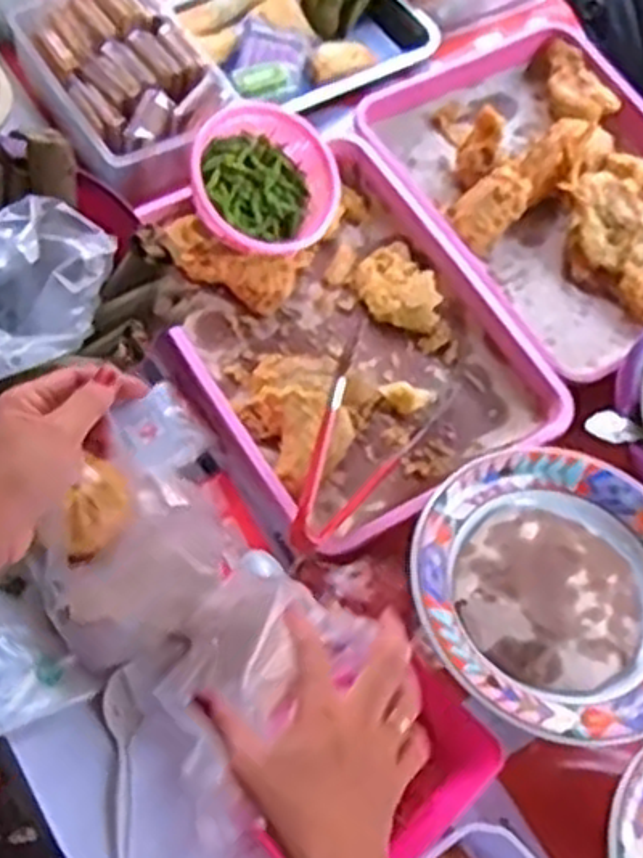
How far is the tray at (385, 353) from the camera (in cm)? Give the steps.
Edge pixels: (330, 140), (568, 428)
Physical size ≈ 32.9 cm
Size in pixels = √((568 - 330)² + (428 - 140)²) = 374 px
Focal length ≈ 980 px
Distance from the camera = focal length × physical size / size in pixels = 980 × 32.9 / 374 = 86.2 cm
